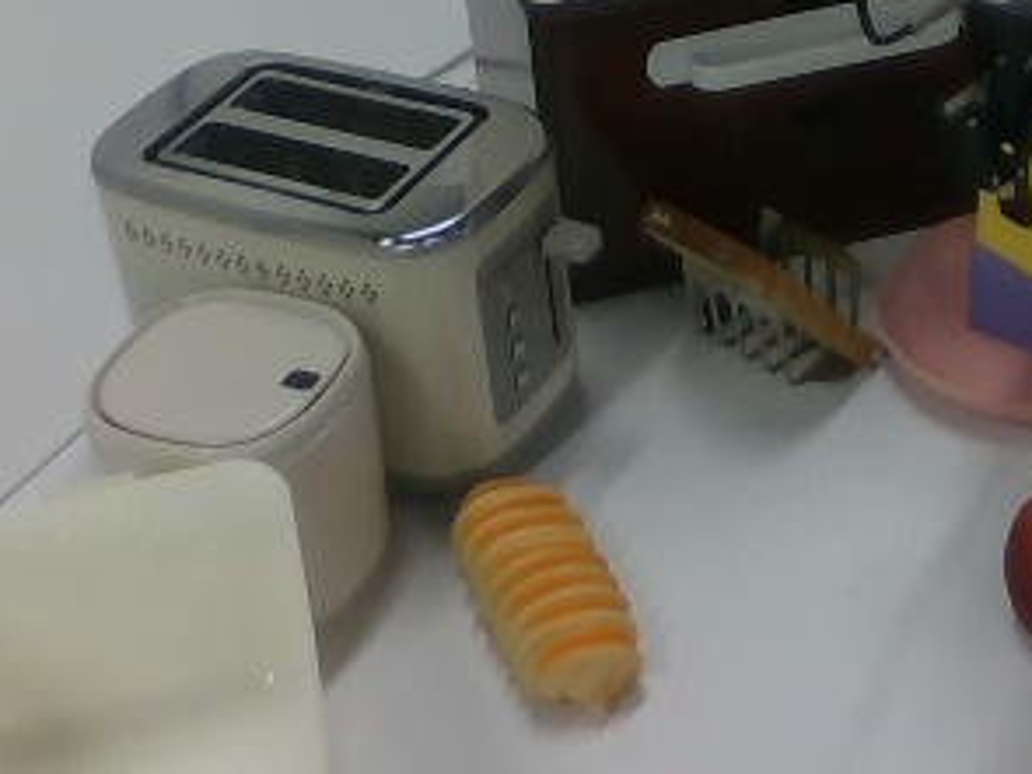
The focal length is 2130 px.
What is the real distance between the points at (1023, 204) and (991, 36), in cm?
12.0
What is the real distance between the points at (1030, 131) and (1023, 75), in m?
0.03
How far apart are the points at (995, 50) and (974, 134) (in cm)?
4.6
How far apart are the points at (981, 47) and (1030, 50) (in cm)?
3.0
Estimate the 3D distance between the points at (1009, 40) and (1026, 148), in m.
0.08
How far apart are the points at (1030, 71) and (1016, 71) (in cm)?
1.0
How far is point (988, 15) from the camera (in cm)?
110.1
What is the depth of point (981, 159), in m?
1.14
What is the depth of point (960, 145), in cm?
114.1
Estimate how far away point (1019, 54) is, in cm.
110.5
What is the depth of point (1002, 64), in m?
1.12
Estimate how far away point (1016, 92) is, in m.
1.13
